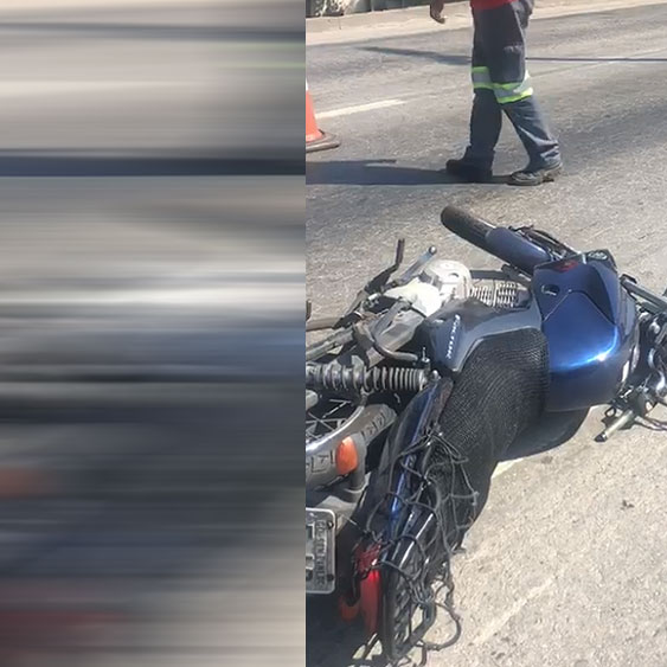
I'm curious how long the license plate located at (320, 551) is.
0.17 metres.
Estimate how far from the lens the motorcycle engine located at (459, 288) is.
4.98 metres.
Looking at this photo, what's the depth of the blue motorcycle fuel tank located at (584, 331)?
4.68 metres.
